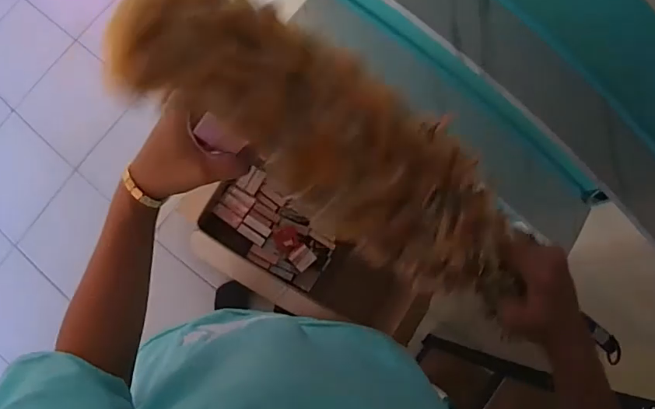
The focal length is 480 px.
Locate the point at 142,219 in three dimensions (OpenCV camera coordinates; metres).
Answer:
(-0.140, 0.014, 0.347)

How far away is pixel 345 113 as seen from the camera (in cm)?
27.8

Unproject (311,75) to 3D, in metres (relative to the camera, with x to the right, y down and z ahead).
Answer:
(-0.008, -0.074, 0.269)

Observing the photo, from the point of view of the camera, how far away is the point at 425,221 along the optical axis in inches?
11.87

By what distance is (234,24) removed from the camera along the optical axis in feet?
0.821

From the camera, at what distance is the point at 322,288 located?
128.2 cm

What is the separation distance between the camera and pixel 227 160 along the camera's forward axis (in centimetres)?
33.1

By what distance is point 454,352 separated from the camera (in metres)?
1.223

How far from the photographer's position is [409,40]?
2.434 ft

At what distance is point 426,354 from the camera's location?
1.255 m

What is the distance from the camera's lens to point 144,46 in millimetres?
242
